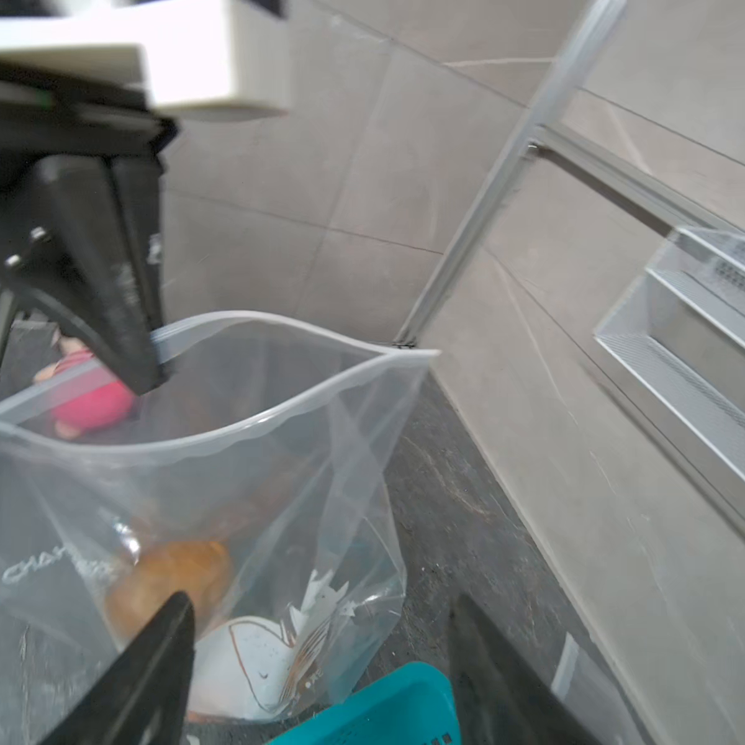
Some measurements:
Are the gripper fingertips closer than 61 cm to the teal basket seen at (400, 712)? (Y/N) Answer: Y
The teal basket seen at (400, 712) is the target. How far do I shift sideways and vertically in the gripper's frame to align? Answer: 6.1 cm to the right; 31.3 cm down
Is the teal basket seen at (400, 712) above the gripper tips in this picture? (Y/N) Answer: N
